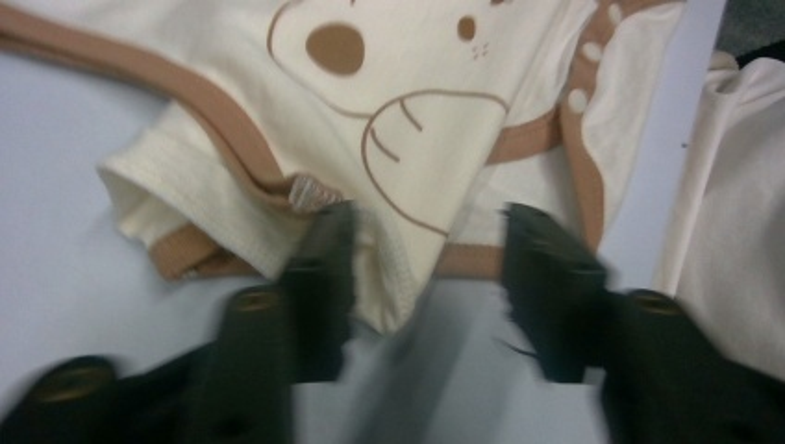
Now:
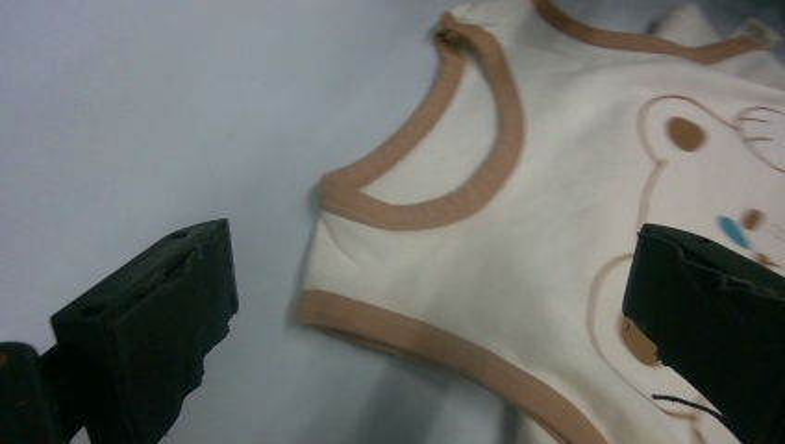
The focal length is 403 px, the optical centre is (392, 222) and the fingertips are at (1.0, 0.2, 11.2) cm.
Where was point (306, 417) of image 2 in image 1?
out of view
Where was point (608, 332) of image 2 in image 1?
[292, 42]
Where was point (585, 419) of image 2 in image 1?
[228, 96]
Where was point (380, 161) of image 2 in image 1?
out of view
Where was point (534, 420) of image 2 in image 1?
[176, 101]
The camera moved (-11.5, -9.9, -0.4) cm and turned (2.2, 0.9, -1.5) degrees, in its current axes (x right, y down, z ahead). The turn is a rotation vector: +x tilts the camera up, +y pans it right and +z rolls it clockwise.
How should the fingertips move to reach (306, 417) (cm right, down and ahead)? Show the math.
Match in image 1: out of view, so can't triangulate
Estimated depth ≈ 13.1 cm
Right of the camera = (x - centre x) · depth / focal length = (306 - 392) · 13.1 / 403 = -2.8 cm
Down from the camera = (y - centre y) · depth / focal length = (417 - 222) · 13.1 / 403 = 6.3 cm
Offset = (right, down, depth) - fingertips = (-2.8, 6.3, 13.1) - (1.0, 0.2, 11.2) = (-3.8, 6.1, 1.9) cm
Would closing now pinch that exact spot? no
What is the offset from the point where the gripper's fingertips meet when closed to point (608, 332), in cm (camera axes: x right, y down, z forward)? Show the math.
Match in image 1: (292, 42)
Lens distortion: small
With the camera's turn undone = (292, 42) rotated by (-2.2, -0.9, 1.5) degrees = (291, 57)
Disparity in x = 291 - 608 = -317 px
Pixels from centre = 291 - 392 = -101 px
Depth = (focal length · move right - pixels from centre · move ahead) / disparity = (403 · (-11.5) - (-101) · (-0.4)) / (-317) = (-4634.5 - 40.4) / (-317) = -4674.9 / (-317) = 14.7 cm
Right of the camera = (x - centre x) · depth / focal length = (608 - 392) · 14.7 / 403 = 7.9 cm
Down from the camera = (y - centre y) · depth / focal length = (332 - 222) · 14.7 / 403 = 4.0 cm
Offset = (right, down, depth) - fingertips = (7.9, 4.0, 14.7) - (1.0, 0.2, 11.2) = (6.9, 3.8, 3.5) cm
Would closing now pinch that exact spot? no
